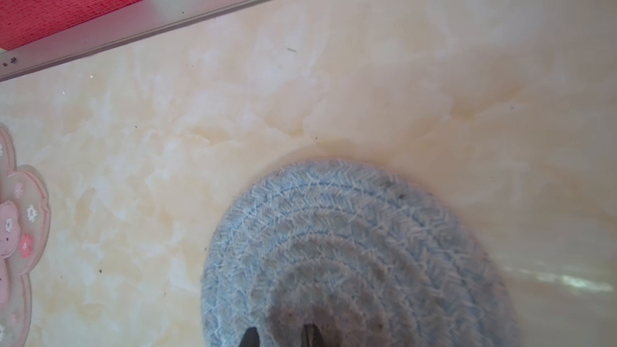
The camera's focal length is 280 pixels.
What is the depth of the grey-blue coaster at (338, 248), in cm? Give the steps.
True size ≈ 11.0 cm
Opposite edges: (201, 301), (510, 301)
Size in the image = 510 − 201 = 309 px
Depth = focal length × true size ÷ size in the image = 280 × 11.0 ÷ 309 = 10.0 cm
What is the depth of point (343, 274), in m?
0.09
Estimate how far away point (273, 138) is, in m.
0.12
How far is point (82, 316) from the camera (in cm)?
16.1
